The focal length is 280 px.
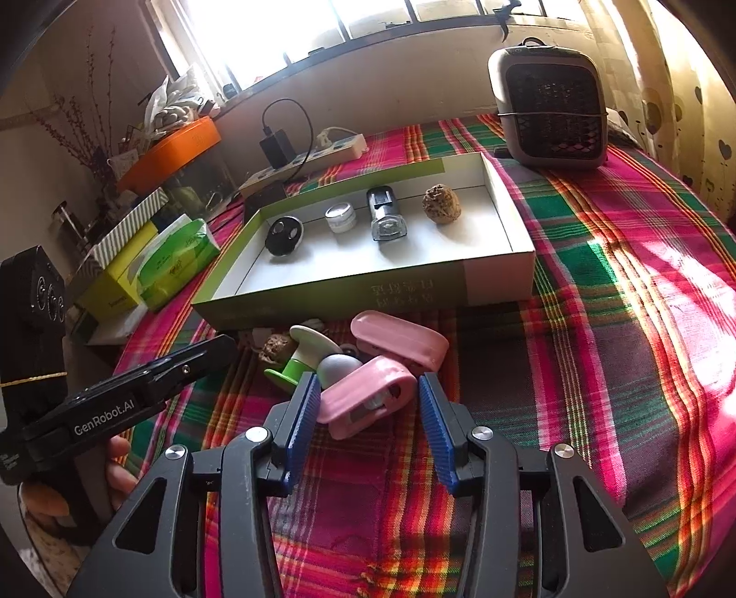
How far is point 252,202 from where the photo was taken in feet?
1.373

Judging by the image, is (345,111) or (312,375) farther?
(345,111)

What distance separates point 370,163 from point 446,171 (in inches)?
7.08

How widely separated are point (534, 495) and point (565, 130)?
290 mm

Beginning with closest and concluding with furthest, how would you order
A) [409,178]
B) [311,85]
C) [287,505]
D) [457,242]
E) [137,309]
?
[287,505], [457,242], [409,178], [137,309], [311,85]

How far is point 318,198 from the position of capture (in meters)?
0.272

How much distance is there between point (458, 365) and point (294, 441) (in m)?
0.090

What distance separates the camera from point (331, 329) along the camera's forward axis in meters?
0.180

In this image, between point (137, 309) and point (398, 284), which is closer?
point (398, 284)

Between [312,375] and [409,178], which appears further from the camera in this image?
[409,178]

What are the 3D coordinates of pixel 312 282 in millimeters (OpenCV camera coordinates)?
(-30, -15, 157)

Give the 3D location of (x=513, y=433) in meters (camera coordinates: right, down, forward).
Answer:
(0.064, 0.054, 0.103)

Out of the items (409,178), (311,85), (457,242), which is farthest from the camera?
(311,85)

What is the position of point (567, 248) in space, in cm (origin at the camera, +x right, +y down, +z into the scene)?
(13.6, -4.1, 15.4)

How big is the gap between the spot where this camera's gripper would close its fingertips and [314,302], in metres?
0.066

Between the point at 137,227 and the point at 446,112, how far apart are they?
0.628 meters

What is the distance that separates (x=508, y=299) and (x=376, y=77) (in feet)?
1.768

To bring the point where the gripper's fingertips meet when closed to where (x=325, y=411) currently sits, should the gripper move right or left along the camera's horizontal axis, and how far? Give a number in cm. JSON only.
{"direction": "left", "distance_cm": 1.8}

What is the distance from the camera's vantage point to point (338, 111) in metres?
0.491

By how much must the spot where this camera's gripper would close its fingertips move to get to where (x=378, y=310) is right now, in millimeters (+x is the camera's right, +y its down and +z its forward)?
(6, -36, 37)

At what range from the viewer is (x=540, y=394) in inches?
4.26

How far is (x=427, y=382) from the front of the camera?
104 mm

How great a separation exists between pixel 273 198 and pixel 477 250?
1.064 feet

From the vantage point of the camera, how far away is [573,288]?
0.133 m

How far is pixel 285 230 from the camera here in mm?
253

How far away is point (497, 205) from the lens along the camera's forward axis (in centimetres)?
19.5

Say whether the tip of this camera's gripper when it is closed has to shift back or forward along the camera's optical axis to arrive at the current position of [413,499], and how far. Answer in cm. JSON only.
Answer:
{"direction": "back", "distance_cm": 3.0}
